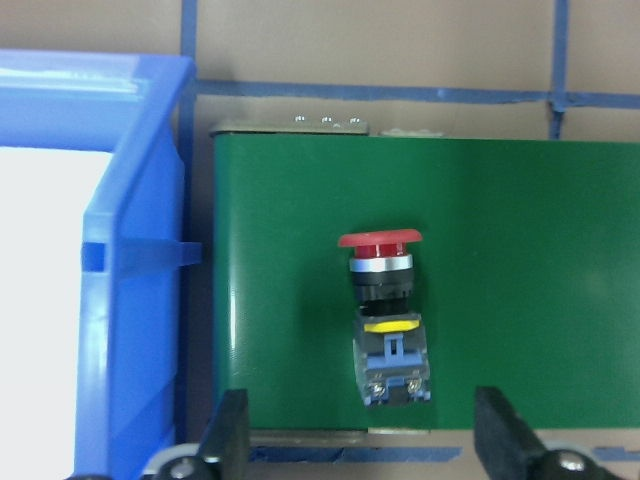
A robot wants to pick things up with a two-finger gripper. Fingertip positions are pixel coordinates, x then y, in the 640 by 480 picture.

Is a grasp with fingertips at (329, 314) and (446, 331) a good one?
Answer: Yes

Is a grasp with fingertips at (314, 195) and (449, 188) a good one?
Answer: No

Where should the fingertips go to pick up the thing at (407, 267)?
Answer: [[333, 315], [436, 308]]

